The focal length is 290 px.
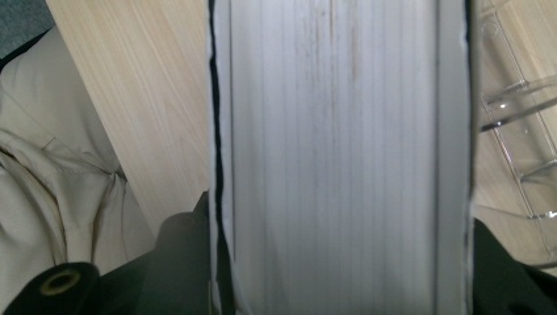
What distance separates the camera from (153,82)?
0.953ft

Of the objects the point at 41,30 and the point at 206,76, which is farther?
the point at 41,30

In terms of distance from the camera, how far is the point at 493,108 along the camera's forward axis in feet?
0.882

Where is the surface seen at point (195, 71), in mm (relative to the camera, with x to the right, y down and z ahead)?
(-84, -86, 287)

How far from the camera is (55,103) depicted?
37.0cm

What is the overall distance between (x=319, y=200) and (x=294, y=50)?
0.033m

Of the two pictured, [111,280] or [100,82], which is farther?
[100,82]

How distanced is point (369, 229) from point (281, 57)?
4.1 cm

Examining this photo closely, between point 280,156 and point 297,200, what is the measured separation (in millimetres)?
10

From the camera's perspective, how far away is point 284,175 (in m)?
0.063

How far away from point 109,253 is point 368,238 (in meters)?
0.375

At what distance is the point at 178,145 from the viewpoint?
29.0cm

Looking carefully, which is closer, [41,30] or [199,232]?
[199,232]

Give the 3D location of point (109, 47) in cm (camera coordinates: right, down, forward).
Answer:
(-17.4, -11.3, 29.3)

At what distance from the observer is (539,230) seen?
0.884 ft

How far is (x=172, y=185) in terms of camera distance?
0.955 feet

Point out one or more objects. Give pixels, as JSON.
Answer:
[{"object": "clear stand", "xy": [519, 131]}]

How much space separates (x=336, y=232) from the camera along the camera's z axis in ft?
0.203
